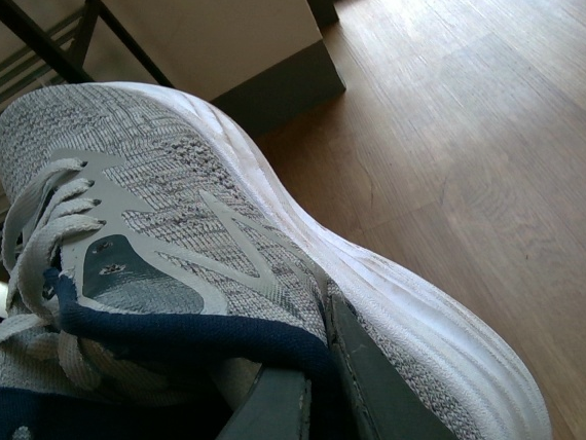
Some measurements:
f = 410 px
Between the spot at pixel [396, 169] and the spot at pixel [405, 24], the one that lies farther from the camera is the spot at pixel [405, 24].
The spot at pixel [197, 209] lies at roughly 119mm from the camera.
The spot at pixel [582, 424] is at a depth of 426mm.
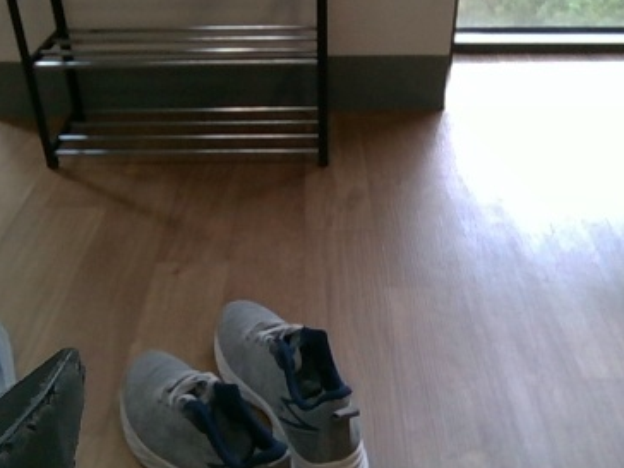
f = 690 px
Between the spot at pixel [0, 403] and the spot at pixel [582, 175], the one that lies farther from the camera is the spot at pixel [582, 175].
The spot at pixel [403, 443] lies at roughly 720mm from the camera.
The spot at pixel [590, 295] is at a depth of 914mm.
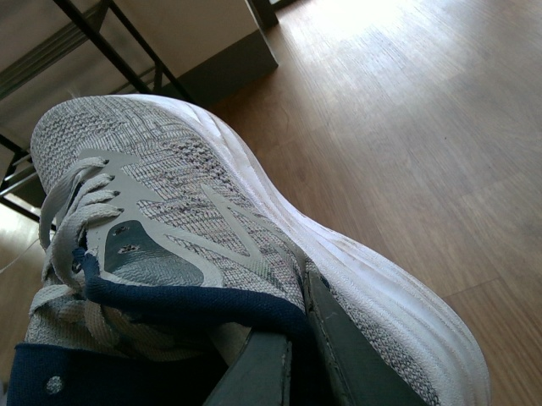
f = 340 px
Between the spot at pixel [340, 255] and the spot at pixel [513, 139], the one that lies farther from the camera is the spot at pixel [513, 139].
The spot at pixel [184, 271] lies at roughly 78mm from the camera.
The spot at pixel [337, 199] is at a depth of 643mm.
